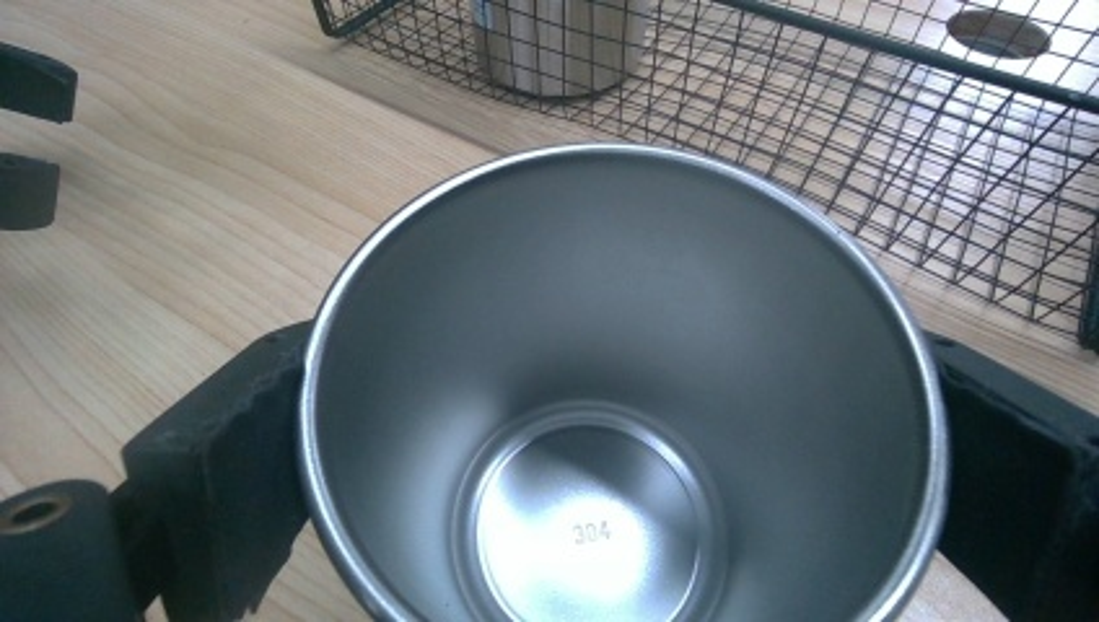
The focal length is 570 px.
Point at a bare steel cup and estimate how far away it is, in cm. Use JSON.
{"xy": [623, 390], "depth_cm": 11.9}
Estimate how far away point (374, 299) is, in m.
0.082
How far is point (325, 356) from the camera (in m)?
0.073
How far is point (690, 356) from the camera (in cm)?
10.4
